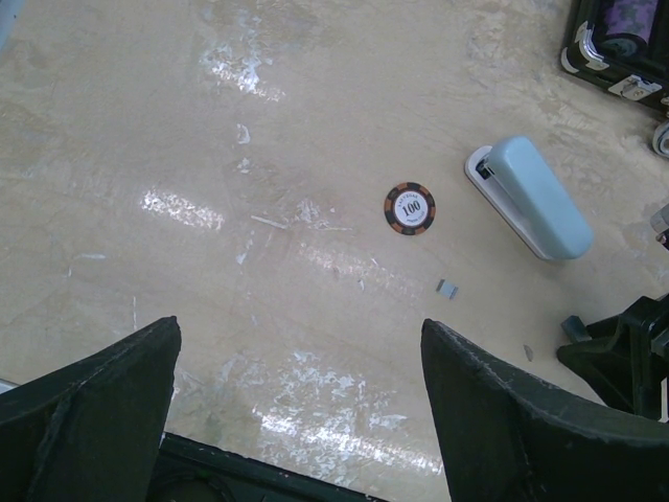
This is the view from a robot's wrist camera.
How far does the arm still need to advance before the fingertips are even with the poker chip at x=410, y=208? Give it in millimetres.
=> 170 mm.
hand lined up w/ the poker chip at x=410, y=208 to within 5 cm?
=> Nope.
